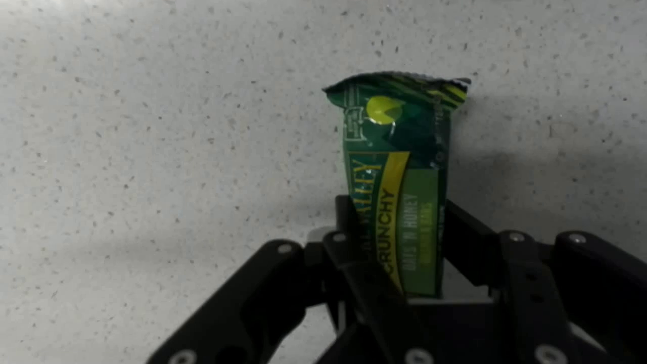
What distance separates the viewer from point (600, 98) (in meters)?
0.165

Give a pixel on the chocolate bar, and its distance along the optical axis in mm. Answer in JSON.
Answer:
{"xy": [394, 126], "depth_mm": 132}

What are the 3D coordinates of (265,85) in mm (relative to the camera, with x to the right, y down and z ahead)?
(-30, -45, 180)

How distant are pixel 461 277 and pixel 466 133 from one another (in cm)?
7.7

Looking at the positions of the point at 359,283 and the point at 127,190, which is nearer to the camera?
the point at 359,283

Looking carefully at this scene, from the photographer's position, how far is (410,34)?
167 mm

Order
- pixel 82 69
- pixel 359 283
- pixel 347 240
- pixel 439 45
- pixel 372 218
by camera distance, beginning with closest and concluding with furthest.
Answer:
1. pixel 359 283
2. pixel 347 240
3. pixel 372 218
4. pixel 439 45
5. pixel 82 69

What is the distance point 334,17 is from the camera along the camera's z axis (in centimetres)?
16.8

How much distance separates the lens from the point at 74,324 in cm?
23.4

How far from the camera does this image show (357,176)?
14.0 cm

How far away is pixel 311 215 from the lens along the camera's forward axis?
0.642ft

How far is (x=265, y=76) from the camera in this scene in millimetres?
179

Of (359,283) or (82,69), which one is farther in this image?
(82,69)

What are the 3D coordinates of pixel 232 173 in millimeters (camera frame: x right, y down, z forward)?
(-50, -2, 195)

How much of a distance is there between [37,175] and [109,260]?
0.204 feet

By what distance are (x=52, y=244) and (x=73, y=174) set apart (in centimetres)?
4.9

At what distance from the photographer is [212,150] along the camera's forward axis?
0.192m

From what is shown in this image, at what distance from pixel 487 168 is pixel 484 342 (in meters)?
0.113
